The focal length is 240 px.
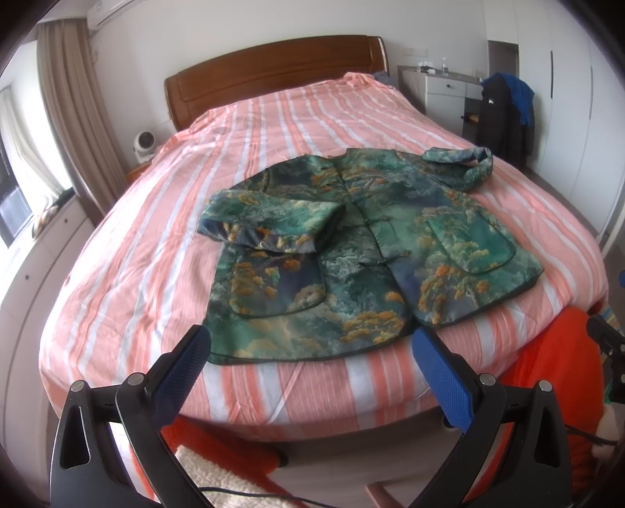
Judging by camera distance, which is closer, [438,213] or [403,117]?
[438,213]

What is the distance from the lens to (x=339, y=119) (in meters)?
1.080

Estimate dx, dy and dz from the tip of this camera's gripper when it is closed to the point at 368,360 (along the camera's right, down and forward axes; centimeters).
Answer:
(6.3, 7.3, 11.7)

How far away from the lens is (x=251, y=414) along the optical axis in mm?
240

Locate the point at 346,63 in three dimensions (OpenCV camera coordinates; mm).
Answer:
(314, -1769, 1596)

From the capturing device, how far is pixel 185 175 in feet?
2.539

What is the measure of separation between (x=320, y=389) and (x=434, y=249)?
0.246 meters

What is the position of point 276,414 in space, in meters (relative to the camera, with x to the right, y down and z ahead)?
(-0.040, 0.175, 0.239)

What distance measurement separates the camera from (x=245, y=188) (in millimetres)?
558

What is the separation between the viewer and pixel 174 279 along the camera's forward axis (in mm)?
395

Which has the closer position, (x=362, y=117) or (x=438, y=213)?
(x=438, y=213)

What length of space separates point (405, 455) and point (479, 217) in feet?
2.121

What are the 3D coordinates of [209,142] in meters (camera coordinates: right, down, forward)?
(-0.542, -0.646, 1.101)

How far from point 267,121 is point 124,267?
1.162 meters

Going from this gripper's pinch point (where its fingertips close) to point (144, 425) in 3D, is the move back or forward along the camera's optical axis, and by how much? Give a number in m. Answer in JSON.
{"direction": "back", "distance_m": 0.082}

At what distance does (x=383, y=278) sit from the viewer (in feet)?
1.004

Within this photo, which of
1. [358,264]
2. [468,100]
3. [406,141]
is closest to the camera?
[358,264]

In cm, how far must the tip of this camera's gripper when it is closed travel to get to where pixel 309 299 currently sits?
17.2

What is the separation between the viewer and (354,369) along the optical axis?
0.804 feet

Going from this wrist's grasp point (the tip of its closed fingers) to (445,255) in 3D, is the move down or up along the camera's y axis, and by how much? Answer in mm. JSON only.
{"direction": "up", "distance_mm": 46}

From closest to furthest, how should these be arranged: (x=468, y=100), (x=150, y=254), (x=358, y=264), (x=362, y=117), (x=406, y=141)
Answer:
1. (x=358, y=264)
2. (x=150, y=254)
3. (x=406, y=141)
4. (x=362, y=117)
5. (x=468, y=100)

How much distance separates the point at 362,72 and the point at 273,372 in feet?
7.862

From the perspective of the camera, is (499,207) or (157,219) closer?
(499,207)

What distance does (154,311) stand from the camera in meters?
0.347

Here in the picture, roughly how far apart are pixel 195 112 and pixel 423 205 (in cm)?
221.0

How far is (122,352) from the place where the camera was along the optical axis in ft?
0.945

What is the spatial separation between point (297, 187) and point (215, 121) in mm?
1465
